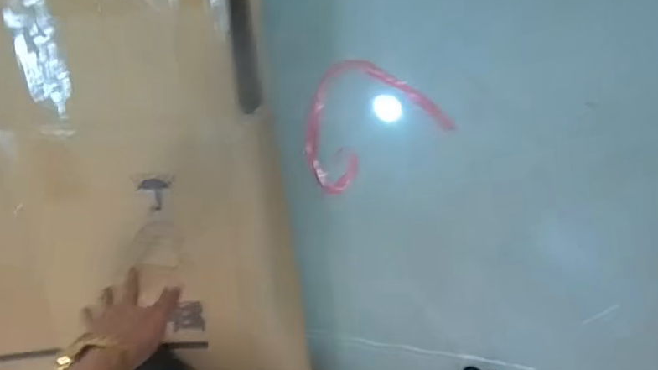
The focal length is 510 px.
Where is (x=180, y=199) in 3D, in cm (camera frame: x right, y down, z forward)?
(-17.5, 1.7, 58.9)

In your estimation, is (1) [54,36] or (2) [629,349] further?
(2) [629,349]

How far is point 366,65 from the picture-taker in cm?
70.8

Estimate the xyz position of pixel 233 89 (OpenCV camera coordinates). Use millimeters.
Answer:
(-105, -104, 551)

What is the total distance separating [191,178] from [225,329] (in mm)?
213

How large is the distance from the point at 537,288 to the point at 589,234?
11.2cm

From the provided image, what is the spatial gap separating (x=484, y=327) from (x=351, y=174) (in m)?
0.339

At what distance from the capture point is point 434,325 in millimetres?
809

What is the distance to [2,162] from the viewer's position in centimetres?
61.2

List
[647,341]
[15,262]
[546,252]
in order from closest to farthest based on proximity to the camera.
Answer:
[15,262] < [647,341] < [546,252]

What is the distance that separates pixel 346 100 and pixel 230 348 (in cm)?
37.1

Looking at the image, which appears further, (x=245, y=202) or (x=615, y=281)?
(x=615, y=281)

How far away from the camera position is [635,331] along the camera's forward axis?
0.745 metres

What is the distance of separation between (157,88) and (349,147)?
27.6 cm

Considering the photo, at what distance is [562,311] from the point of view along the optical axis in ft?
2.627

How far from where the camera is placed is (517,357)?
811 millimetres

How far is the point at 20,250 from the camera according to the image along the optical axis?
637 millimetres

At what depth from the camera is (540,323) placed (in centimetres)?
81.2

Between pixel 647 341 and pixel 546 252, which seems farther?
pixel 546 252

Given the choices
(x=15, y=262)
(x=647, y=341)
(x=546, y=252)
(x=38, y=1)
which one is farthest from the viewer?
(x=546, y=252)

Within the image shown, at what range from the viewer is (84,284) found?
64.5cm

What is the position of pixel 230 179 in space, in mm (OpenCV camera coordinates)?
(-114, -7, 580)

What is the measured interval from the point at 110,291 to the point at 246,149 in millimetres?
242
